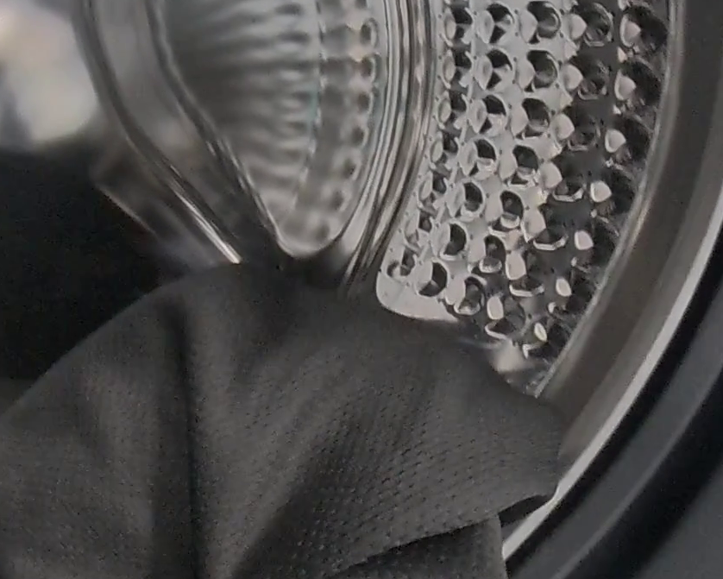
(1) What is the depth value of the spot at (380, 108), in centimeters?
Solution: Around 30.3 centimeters.
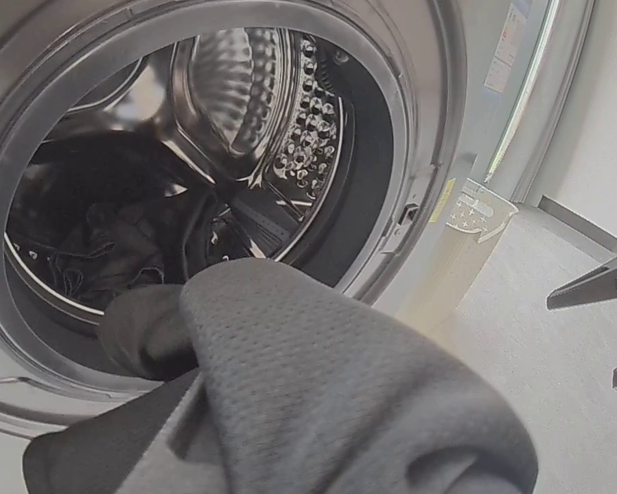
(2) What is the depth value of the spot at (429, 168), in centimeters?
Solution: Around 32.7 centimeters.
